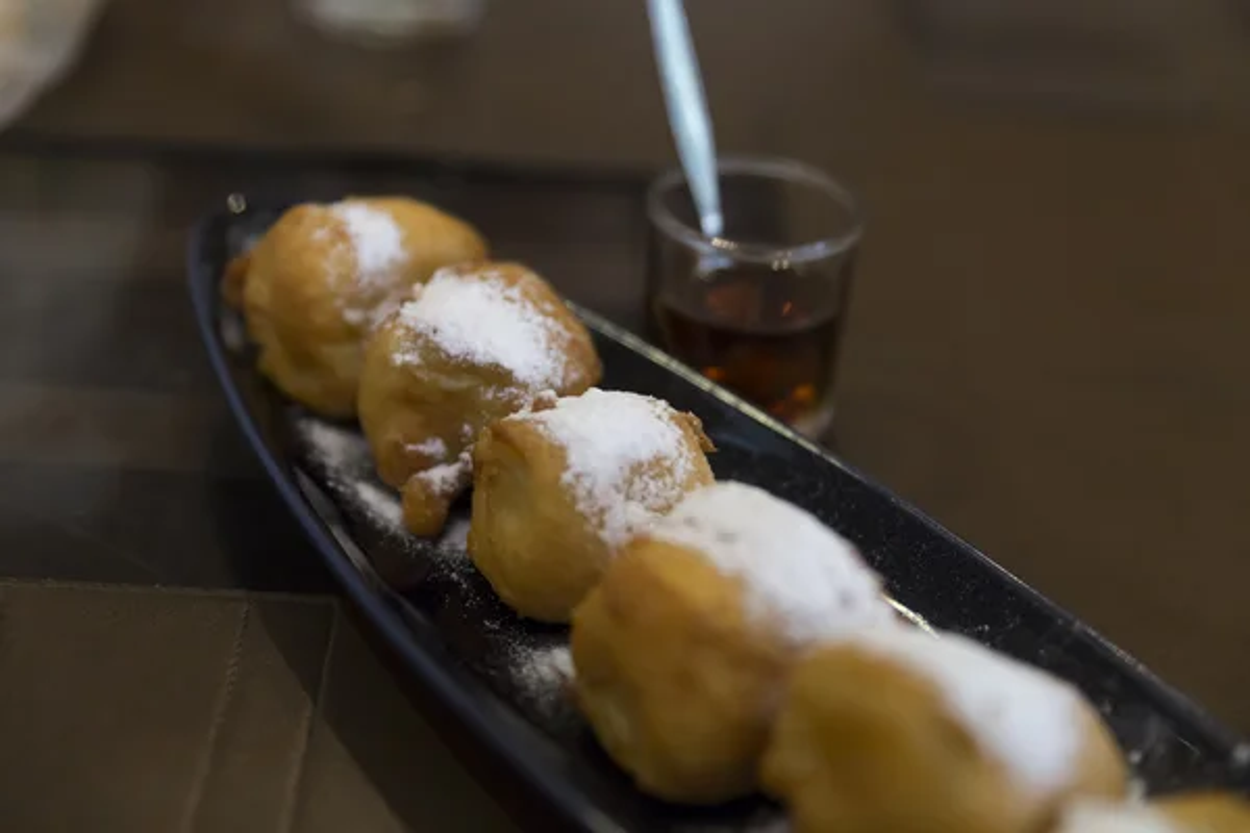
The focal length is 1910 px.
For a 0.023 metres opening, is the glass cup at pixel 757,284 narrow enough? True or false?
False.
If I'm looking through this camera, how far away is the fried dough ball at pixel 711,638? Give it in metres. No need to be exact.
Approx. 0.30 metres.
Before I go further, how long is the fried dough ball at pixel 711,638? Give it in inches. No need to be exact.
Approx. 2 inches.
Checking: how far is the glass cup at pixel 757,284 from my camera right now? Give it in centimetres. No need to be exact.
Approx. 43 centimetres.
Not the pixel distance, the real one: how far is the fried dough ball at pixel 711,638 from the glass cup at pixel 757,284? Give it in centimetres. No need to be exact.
Approx. 15 centimetres.
